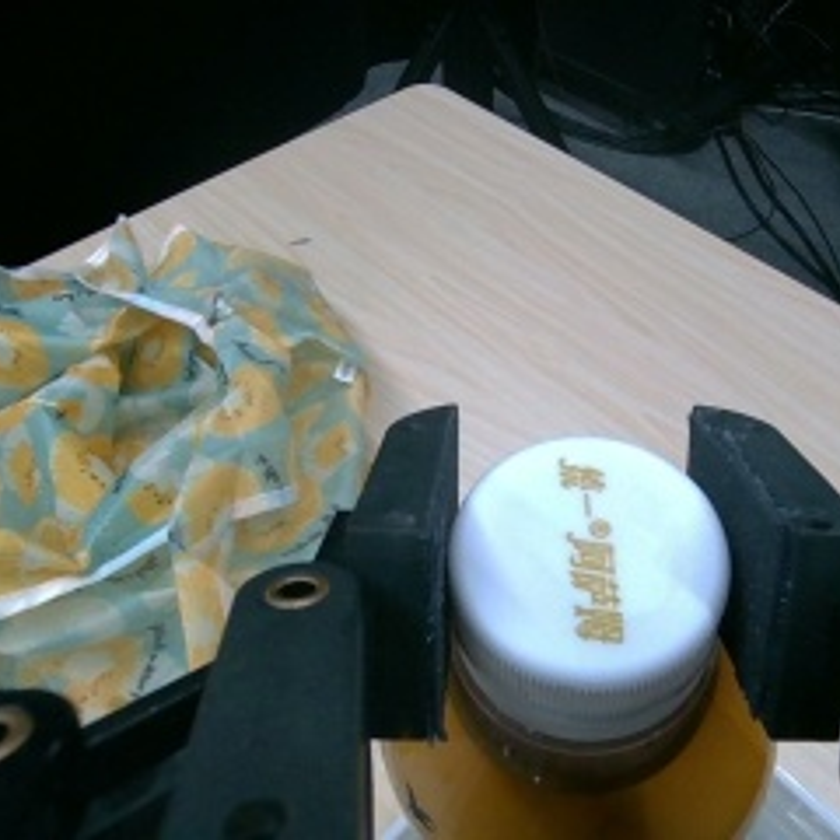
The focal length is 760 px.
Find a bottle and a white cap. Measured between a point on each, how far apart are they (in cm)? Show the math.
Bottle: at (607, 743), depth ≈ 7.9 cm
White cap: at (586, 544), depth ≈ 8.4 cm
Difference in the image plane ≈ 2.0 cm
Depth difference = 8.4 − 7.9 = 0.5 cm
Straight-line distance = √(difference in the image plane² + depth difference²) = √(2.0² + 0.5²) = 2.1 cm
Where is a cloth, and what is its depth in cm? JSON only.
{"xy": [92, 449], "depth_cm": 36.8}
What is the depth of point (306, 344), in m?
0.396
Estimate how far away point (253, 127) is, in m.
1.440
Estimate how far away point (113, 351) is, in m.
0.407
